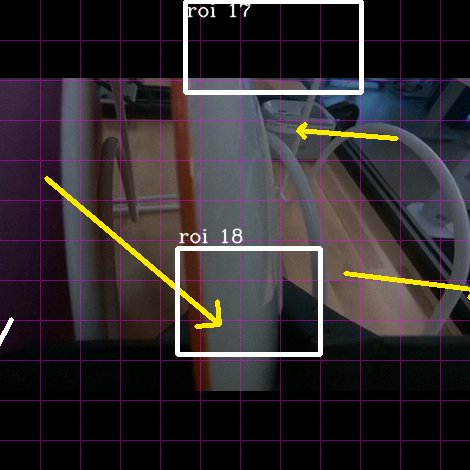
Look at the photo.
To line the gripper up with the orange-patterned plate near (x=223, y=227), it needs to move 1.2cm left.
